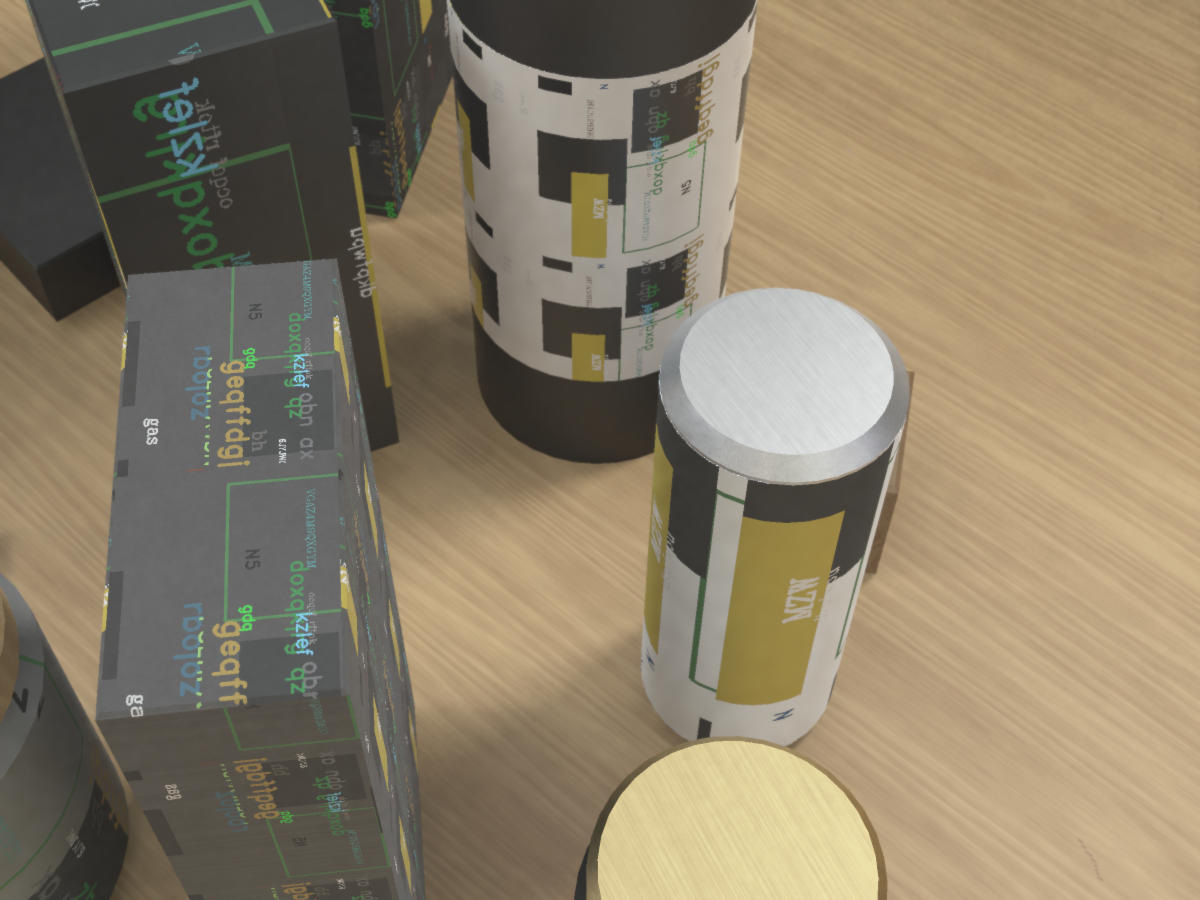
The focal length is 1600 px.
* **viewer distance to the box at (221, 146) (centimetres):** 38
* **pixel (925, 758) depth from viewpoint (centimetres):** 43
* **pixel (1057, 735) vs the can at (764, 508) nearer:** can at (764, 508)
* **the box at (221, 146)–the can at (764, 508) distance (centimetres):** 15
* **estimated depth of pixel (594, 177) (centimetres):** 39
